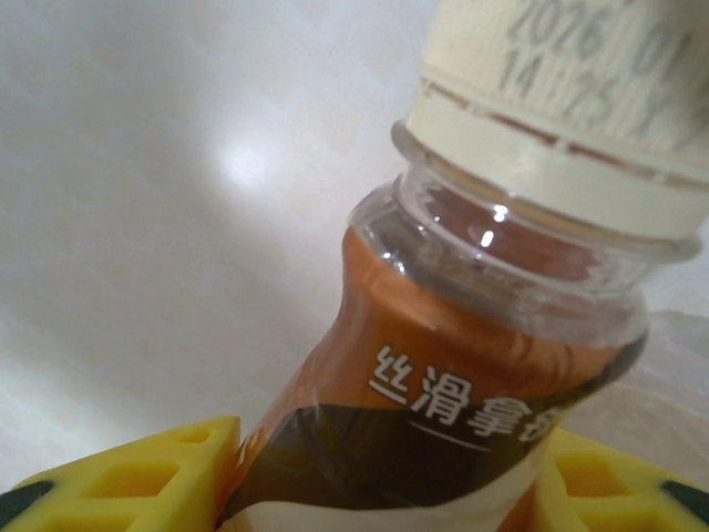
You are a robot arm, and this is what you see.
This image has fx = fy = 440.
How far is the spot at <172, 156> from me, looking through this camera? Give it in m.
0.279 m
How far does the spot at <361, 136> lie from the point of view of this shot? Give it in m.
0.255 m
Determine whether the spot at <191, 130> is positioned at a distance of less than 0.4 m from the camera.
yes
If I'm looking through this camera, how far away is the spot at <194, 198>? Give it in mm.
289 mm
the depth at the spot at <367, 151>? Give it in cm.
25.8 cm
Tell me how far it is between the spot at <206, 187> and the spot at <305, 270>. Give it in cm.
8.4 cm
